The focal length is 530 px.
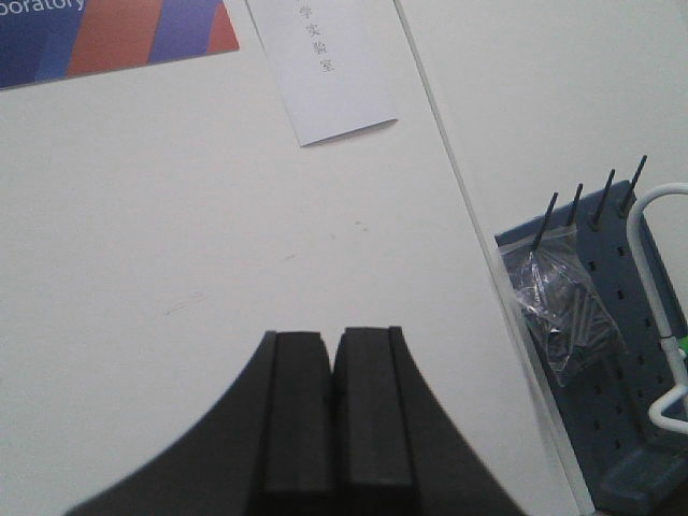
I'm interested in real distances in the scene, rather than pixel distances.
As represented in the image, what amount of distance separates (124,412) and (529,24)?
1099 mm

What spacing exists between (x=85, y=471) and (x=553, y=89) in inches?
44.43

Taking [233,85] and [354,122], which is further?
[354,122]

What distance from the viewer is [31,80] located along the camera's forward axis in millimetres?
745

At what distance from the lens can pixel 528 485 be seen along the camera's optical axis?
100.1cm

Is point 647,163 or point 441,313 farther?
point 647,163

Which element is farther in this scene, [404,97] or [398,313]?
[404,97]

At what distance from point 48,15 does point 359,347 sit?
33.34 inches

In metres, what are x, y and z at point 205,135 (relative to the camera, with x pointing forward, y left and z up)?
(0.838, 0.196, 0.159)

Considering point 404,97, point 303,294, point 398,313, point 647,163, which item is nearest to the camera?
point 303,294

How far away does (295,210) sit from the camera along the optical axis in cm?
88.4

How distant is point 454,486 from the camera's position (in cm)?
7.0

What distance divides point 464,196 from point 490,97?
224 mm

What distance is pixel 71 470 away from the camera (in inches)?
27.61

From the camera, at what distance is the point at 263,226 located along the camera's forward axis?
33.75 inches

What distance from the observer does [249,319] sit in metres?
0.826

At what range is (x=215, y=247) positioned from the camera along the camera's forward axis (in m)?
0.820

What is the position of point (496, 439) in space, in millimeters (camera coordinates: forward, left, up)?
(986, -306, -373)

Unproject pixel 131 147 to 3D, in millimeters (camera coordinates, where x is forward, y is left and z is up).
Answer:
(791, 294, 132)

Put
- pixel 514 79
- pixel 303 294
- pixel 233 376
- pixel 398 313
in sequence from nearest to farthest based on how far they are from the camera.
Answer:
pixel 233 376, pixel 303 294, pixel 398 313, pixel 514 79

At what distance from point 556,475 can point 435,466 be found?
112.8 centimetres

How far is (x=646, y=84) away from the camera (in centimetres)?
130.7

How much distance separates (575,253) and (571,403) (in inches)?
11.57
